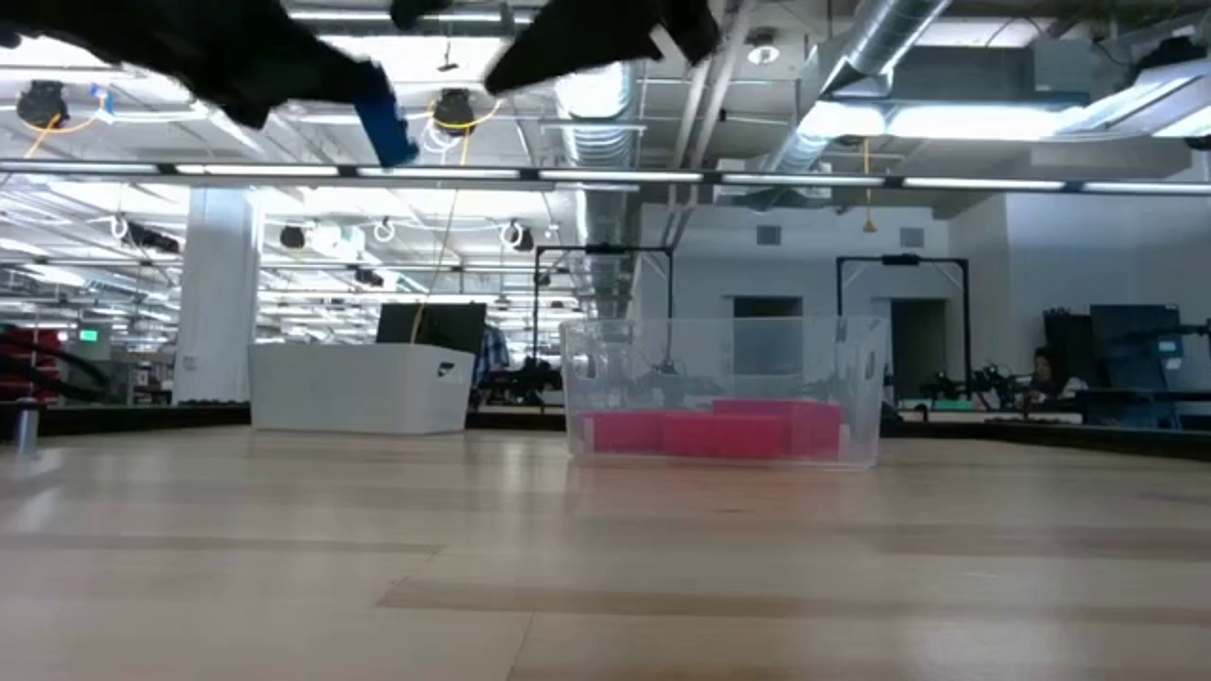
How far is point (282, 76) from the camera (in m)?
0.33
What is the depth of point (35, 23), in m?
0.31
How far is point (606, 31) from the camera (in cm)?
26.3
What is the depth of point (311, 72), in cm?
34.0
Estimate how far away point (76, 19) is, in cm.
30.4
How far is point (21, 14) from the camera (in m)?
0.31
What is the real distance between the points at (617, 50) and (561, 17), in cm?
2.9
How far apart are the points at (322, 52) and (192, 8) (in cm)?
6.1
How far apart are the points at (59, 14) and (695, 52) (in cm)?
31.0
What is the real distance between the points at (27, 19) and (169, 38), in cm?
11.5
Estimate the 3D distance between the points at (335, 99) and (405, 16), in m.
0.19
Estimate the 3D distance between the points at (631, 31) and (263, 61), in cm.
20.3
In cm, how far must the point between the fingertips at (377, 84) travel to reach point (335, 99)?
2.9
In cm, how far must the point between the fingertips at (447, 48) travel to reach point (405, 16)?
3.4
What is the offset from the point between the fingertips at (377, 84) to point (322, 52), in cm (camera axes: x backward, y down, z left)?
3.1, -0.5, 1.9
